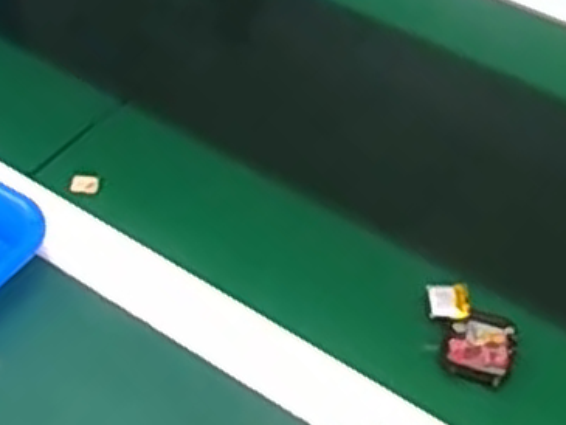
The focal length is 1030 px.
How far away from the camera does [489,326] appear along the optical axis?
0.562 m

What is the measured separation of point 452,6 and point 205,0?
0.617 metres

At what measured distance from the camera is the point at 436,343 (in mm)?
568

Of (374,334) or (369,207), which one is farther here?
(369,207)

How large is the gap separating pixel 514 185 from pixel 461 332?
29.3 cm

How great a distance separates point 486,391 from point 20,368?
0.238m

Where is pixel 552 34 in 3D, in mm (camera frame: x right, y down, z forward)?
(234, -154, 894)

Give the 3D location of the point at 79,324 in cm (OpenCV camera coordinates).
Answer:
(-10.6, 5.8, 54.2)

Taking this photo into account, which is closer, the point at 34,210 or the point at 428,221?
the point at 34,210

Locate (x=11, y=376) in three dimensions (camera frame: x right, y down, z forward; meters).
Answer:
(-0.136, 0.082, 0.522)

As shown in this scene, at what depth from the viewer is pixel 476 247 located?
2.788 ft

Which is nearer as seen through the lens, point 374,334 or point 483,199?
point 374,334

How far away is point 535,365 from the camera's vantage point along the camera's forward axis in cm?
56.0

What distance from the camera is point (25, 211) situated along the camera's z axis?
0.558 metres

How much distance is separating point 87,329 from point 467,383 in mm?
199

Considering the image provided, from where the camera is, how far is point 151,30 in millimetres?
1490

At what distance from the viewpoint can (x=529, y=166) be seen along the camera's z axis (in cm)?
81.6

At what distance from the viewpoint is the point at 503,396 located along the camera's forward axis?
1.797 feet

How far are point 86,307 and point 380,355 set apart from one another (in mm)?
160

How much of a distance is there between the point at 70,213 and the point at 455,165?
35.1cm

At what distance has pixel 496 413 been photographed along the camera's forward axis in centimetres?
54.1
